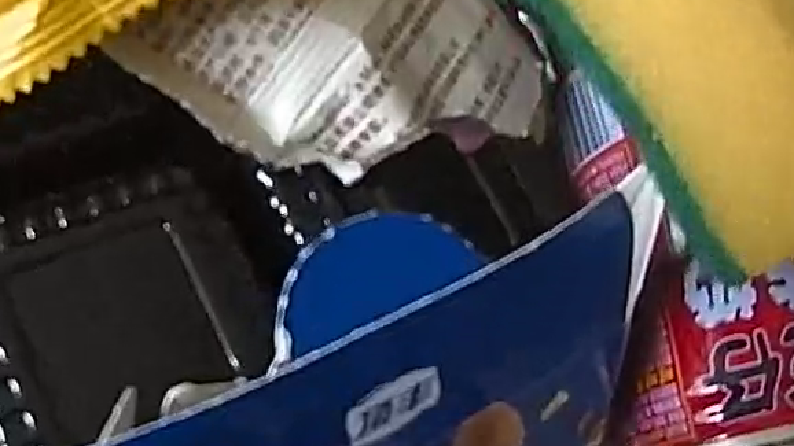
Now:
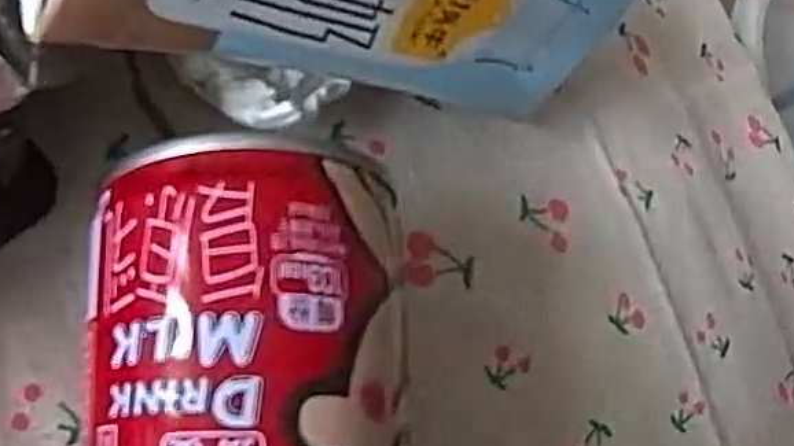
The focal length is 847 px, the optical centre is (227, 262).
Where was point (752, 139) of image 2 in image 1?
out of view
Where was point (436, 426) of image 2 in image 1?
hidden
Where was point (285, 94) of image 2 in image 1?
hidden
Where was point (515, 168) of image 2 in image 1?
hidden
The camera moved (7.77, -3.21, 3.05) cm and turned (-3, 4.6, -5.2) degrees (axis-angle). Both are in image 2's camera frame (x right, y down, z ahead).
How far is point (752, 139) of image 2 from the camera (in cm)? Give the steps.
Match in image 1: out of view, so can't triangulate
Depth ≈ 24.2 cm
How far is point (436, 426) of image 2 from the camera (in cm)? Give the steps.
Match in image 1: hidden, so can't triangulate
Depth ≈ 16.8 cm
